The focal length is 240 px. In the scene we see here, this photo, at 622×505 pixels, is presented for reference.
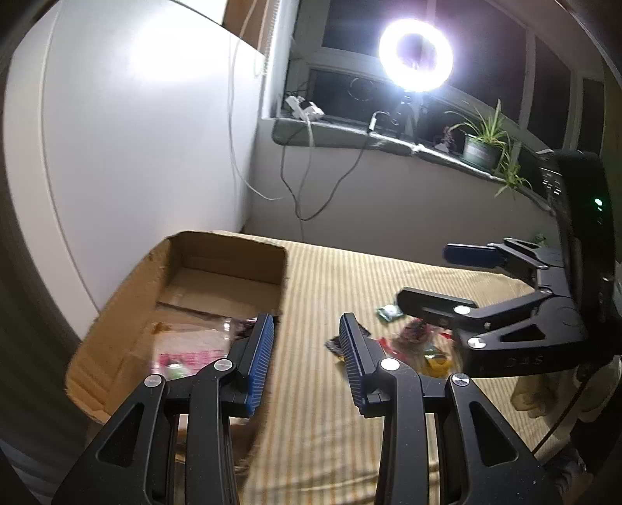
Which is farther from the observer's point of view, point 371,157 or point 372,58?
point 372,58

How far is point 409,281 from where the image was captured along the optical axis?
0.383 m

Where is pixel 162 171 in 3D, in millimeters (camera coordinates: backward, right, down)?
(-256, -186, -113)

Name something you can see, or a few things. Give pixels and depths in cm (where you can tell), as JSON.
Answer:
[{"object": "cardboard box", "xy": [128, 303], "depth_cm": 20.6}, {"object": "ring light", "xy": [416, 54]}]

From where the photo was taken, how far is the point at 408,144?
2.026 ft

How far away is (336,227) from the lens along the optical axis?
0.775 m

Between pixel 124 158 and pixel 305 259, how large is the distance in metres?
0.303

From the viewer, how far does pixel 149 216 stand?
251 mm

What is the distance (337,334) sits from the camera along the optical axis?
278mm

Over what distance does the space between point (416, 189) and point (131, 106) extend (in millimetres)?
742

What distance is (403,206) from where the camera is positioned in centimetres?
71.2

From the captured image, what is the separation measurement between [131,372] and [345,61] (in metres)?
1.546

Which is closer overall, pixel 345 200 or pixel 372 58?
pixel 345 200

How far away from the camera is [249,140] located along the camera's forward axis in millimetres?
582

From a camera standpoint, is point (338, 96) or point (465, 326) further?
point (338, 96)

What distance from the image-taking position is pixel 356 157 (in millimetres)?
643

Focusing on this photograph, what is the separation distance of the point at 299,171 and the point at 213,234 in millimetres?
453

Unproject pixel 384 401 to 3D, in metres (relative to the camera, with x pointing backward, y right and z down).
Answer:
(-0.062, 0.024, 0.045)
